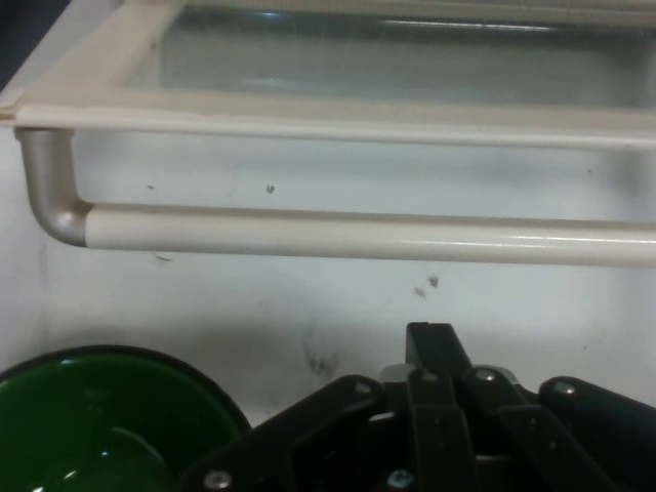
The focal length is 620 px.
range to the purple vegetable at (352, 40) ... not visible
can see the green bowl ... yes
